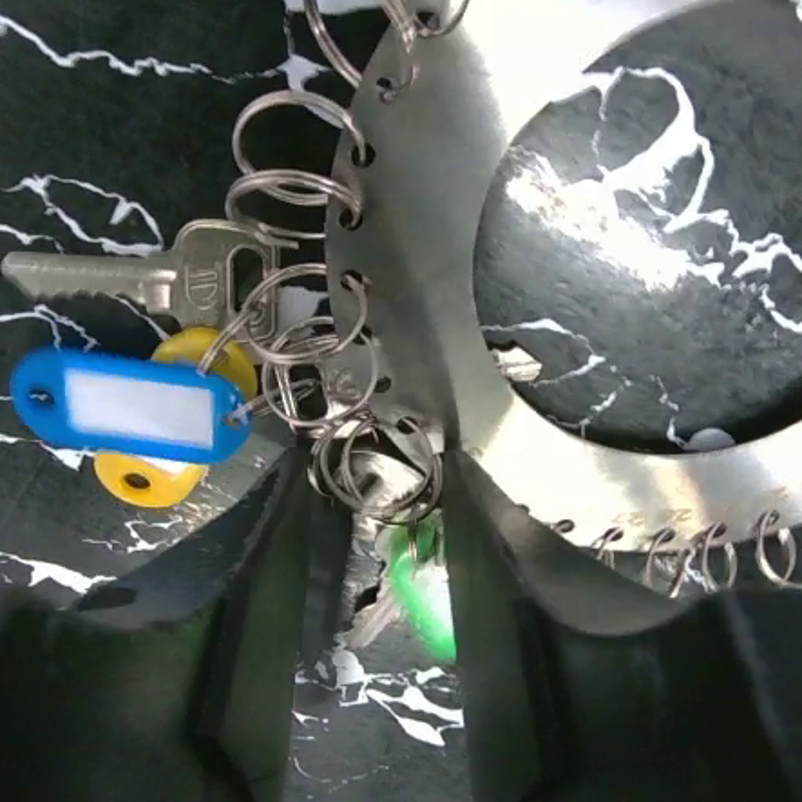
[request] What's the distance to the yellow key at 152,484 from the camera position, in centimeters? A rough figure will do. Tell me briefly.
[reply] In this image, the depth of the yellow key at 152,484 is roughly 16 cm.
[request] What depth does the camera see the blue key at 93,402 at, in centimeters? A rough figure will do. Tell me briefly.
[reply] From the lens, the blue key at 93,402 is about 14 cm away.
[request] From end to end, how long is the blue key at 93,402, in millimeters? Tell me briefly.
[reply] From one end to the other, the blue key at 93,402 is roughly 47 mm.
